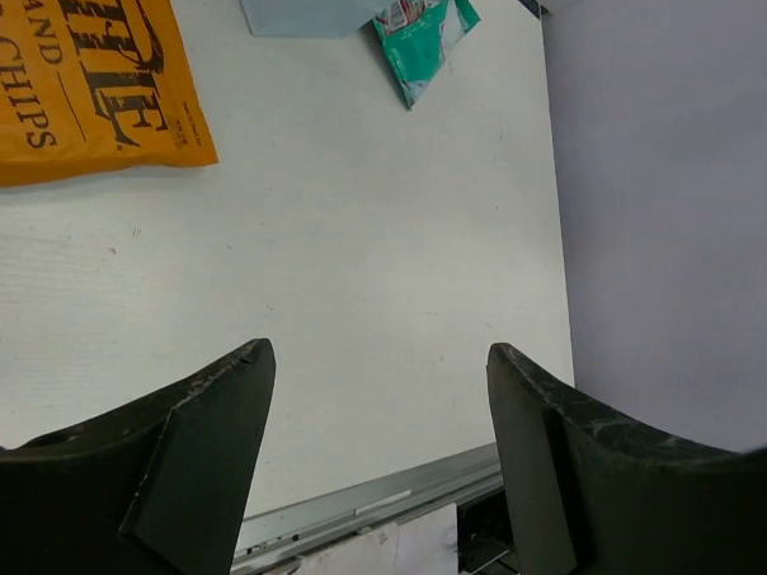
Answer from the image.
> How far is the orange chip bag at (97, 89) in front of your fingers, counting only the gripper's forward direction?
About 190 mm, forward only.
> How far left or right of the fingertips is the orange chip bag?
169 mm left, more or less.
